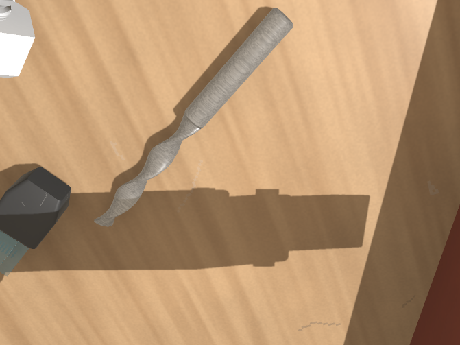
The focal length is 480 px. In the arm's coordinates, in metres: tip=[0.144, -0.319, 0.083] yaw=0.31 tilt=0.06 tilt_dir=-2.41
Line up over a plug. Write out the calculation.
Plug: at (28, 215)
Where the gripper would land: (285, 207)
Gap right in the image: about -0.066 m
Gap up in the image: about 0.002 m
Image right, in the arm's axes = (cos(yaw), sin(yaw)) = (cos(0.31), sin(0.31)) = (0.952, 0.305)
Image up, in the arm's axes = (-sin(yaw), cos(yaw)) = (-0.305, 0.952)
Move = gap right * image right + gap up * image up = -0.066 * (0.952, 0.305) + 0.002 * (-0.305, 0.952) = (-0.063, -0.018) m
Goal = tip + move = (0.144, -0.319) + (-0.063, -0.018) = (0.081, -0.337) m
Length of the move = sqrt((-0.063)^2 + (-0.018)^2) = 0.066 m
Lined up before the move (within 0.02 m)? 0.066 >= 0.02, so no
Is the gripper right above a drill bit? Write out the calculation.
Drill bit: at (203, 108)
Where the gripper would land: (285, 207)
Gap right in the image: about -0.021 m
Gap up in the image: about 0.030 m
Image right, in the arm's axes = (cos(yaw), sin(yaw)) = (cos(0.31), sin(0.31)) = (0.952, 0.305)
Image up, in the arm's axes = (-sin(yaw), cos(yaw)) = (-0.305, 0.952)
Move = gap right * image right + gap up * image up = -0.021 * (0.952, 0.305) + 0.030 * (-0.305, 0.952) = (-0.029, 0.022) m
Goal = tip + move = (0.144, -0.319) + (-0.029, 0.022) = (0.115, -0.297) m
Length of the move = sqrt((-0.029)^2 + 0.022^2) = 0.036 m
Lined up (within 0.02 m)? 0.036 >= 0.02, so no
